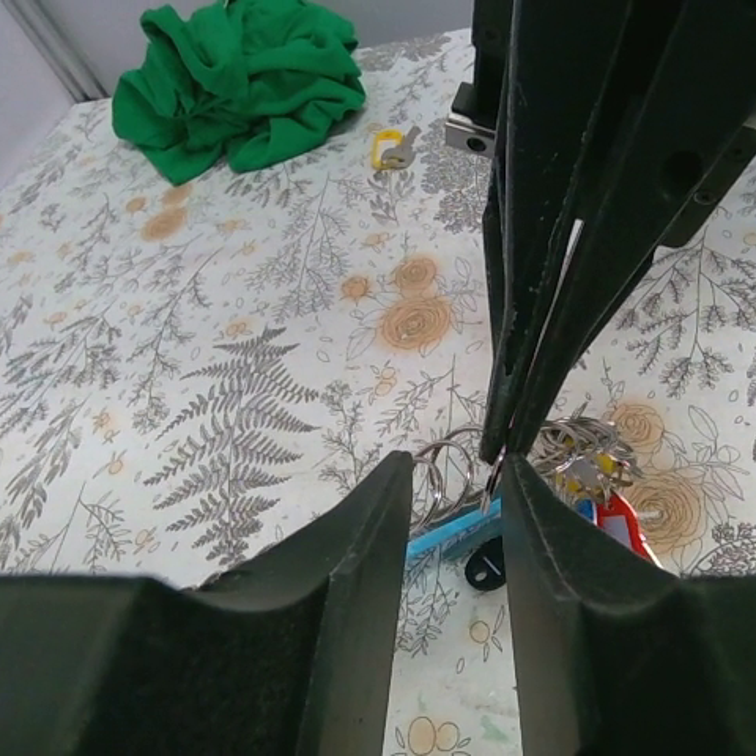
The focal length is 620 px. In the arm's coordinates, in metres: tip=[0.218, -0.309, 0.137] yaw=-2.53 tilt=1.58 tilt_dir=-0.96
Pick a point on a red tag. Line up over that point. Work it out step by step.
Red tag: pixel (616, 518)
Spot straight below the gripper: (529, 631)
Offset right in the picture: about 0.039 m
Offset up in the picture: about 0.031 m
Picture right, in the arm's axes = (cos(yaw), sin(yaw)) = (cos(-2.53), sin(-2.53)) = (-0.819, -0.574)
Picture up, in the arm's axes = (-sin(yaw), cos(yaw)) = (0.574, -0.819)
Move = offset right * picture right + offset up * picture up = 0.039 * (-0.819, -0.574) + 0.031 * (0.574, -0.819) = (-0.014, -0.048) m
Goal = tip + move = (0.218, -0.309) + (-0.014, -0.048) = (0.204, -0.357) m
Distance to move = sqrt((-0.014)^2 + (-0.048)^2) = 0.050 m
Already lined up (within 0.02 m)? 0.050 >= 0.02, so no
